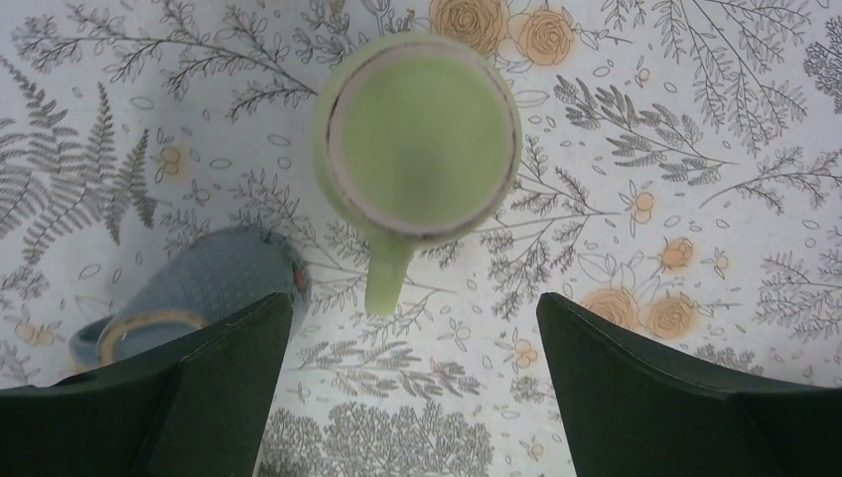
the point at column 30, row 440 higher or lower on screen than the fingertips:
lower
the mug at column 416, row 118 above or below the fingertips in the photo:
above
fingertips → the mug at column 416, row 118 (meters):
0.061
